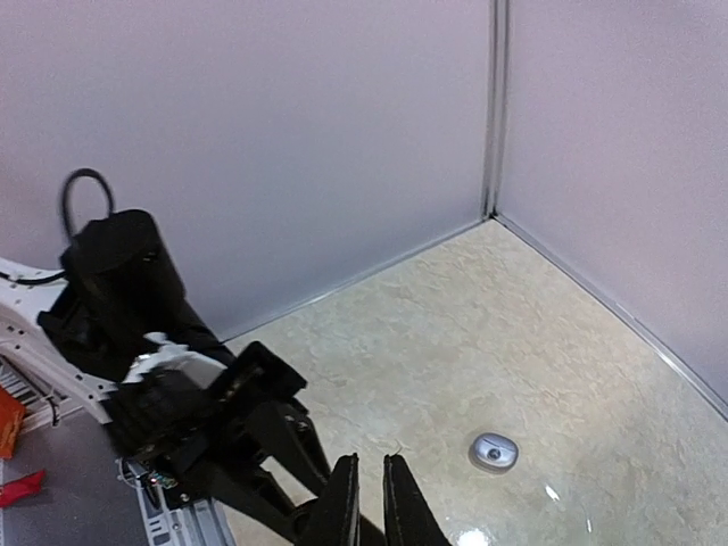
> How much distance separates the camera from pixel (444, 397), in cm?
53.4 centimeters
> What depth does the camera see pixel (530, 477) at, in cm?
42.8 centimeters
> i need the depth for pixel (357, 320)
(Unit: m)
0.660 meters
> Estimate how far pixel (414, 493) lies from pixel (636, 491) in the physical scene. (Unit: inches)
20.9 inches
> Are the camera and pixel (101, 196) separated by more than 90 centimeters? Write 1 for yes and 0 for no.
0
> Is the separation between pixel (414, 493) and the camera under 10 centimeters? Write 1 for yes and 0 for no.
1
